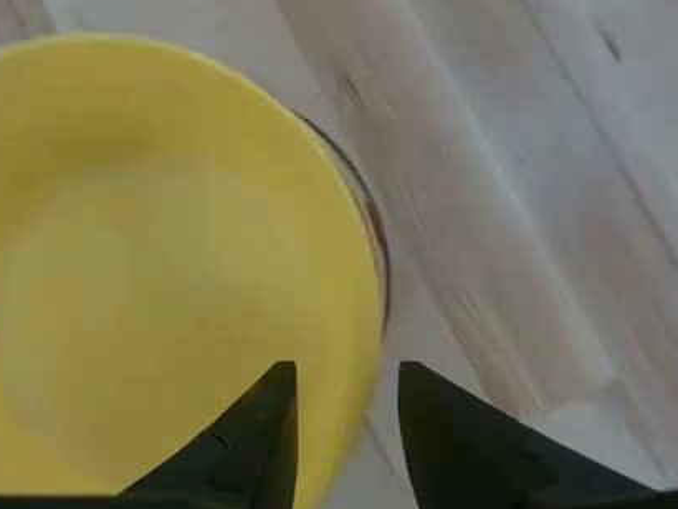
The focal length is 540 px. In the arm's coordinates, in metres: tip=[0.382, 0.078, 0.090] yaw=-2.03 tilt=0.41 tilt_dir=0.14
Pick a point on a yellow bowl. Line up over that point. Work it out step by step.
Yellow bowl: at (93, 245)
Spot straight below the gripper: (350, 374)
Offset right in the picture ≈ -0.070 m
Offset up in the picture ≈ 0.029 m
Picture right, in the arm's axes = (cos(yaw), sin(yaw)) = (cos(-2.03), sin(-2.03)) = (-0.443, -0.896)
Picture up, in the arm's axes = (-sin(yaw), cos(yaw)) = (0.896, -0.443)
Move = offset right × picture right + offset up × picture up = -0.070 × (-0.443, -0.896) + 0.029 × (0.896, -0.443) = (0.057, 0.050) m
Target = tip + move = (0.382, 0.078) + (0.057, 0.050) = (0.439, 0.128) m
Distance to move = √(0.057² + 0.050²) = 0.076 m
Lined up already (within 0.02 m)? 0.076 ≥ 0.02, so no
